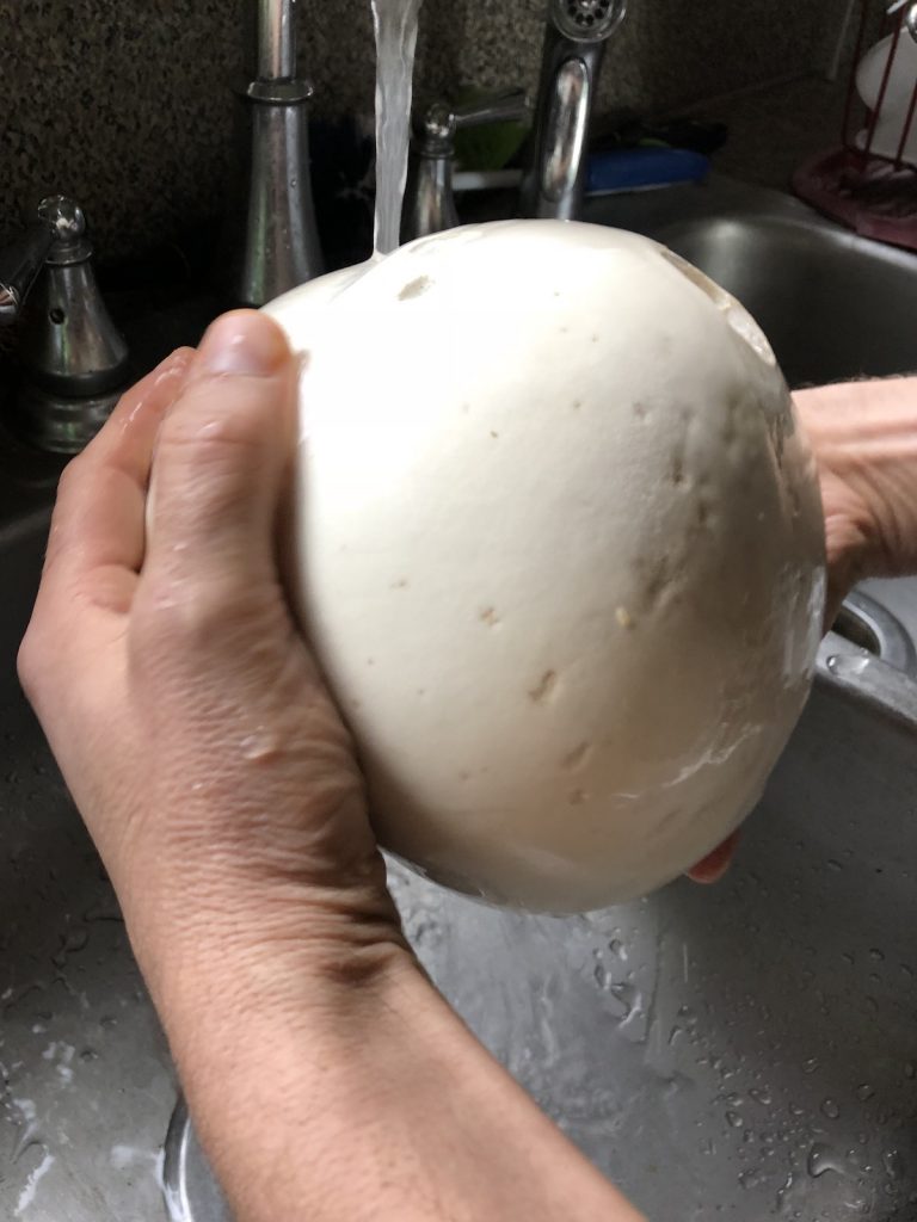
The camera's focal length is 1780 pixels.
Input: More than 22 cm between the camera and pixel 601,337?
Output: Yes
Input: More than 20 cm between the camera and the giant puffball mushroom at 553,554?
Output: Yes
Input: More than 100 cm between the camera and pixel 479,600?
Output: No
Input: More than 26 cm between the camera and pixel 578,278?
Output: Yes
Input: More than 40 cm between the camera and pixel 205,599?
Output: Yes
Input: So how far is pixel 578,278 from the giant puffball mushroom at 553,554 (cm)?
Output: 8.7 cm
